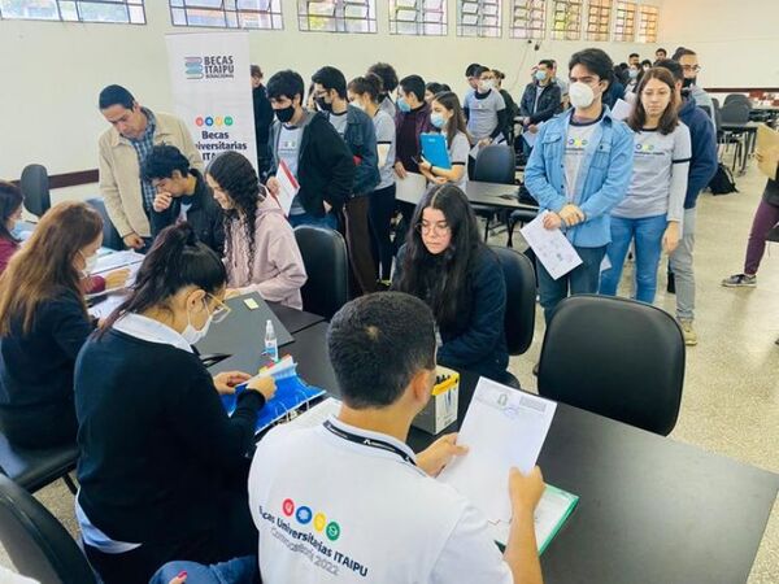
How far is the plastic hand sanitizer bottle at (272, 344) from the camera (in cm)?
178.9
